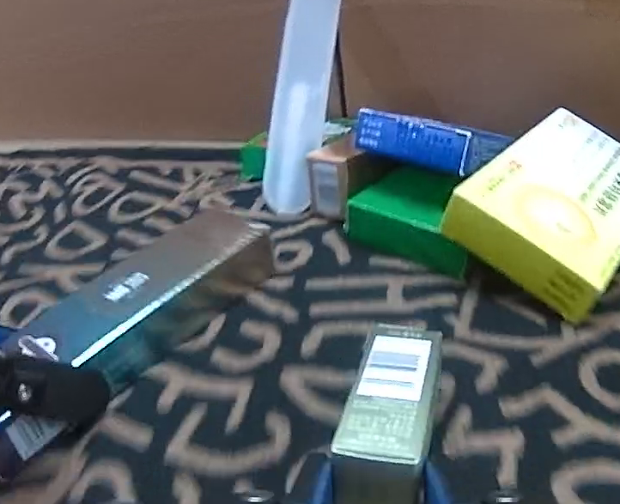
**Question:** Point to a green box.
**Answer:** (399, 221)

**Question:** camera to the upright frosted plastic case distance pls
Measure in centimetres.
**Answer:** 30.2 cm

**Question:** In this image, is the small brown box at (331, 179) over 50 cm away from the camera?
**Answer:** no

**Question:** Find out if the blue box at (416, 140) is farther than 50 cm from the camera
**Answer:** no

